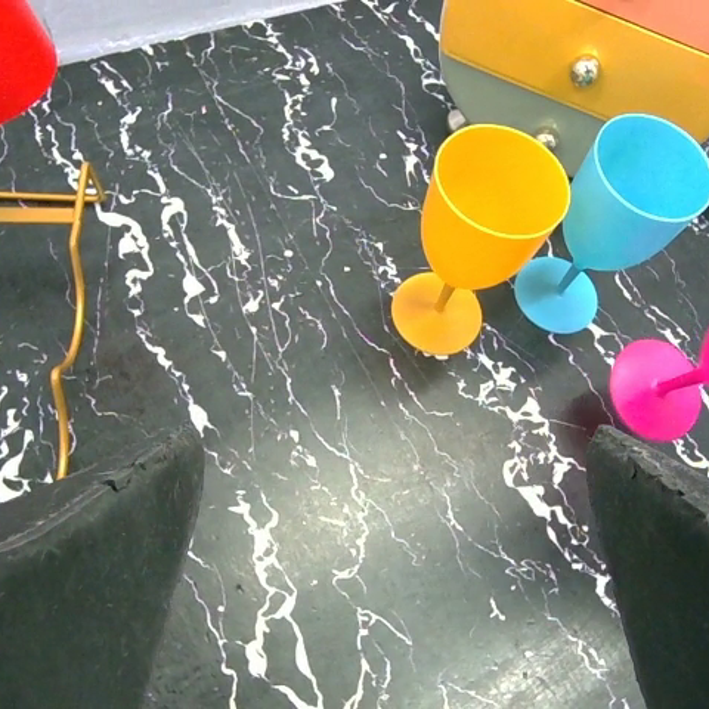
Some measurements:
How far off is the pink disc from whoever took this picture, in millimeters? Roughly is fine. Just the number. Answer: 452
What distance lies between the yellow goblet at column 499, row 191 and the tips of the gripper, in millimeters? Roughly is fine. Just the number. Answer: 313
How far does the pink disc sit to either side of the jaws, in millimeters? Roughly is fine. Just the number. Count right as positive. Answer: +185
